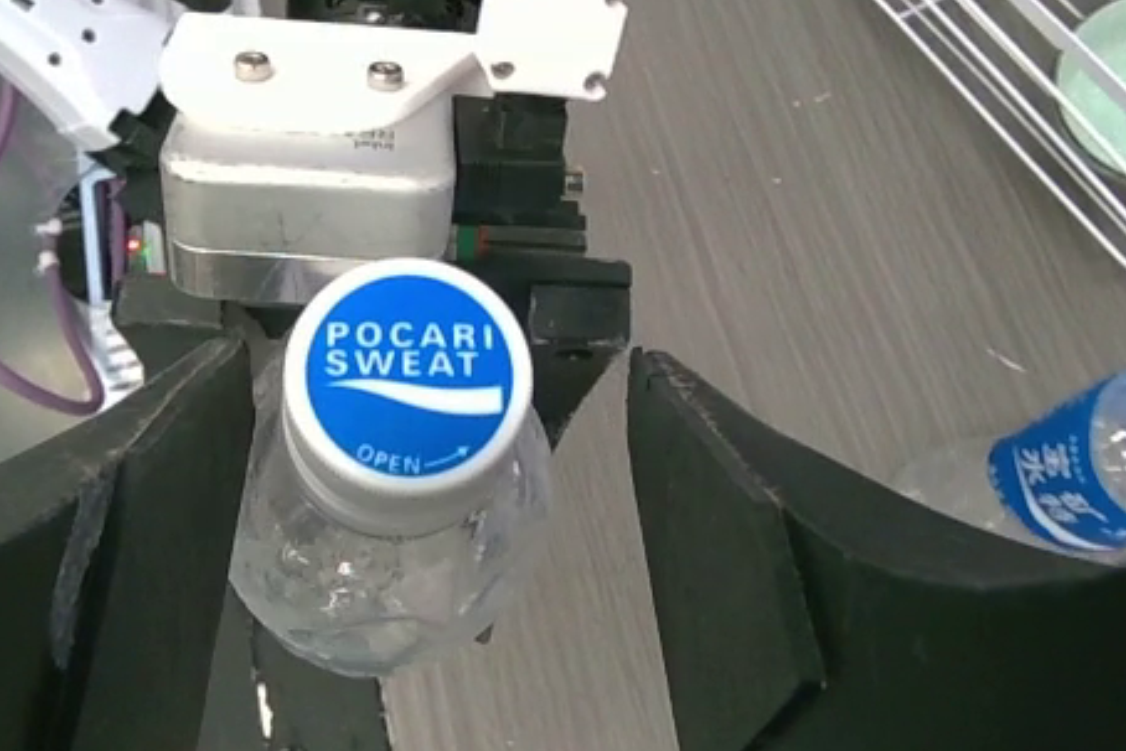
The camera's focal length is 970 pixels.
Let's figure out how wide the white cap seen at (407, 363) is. About 2.7cm
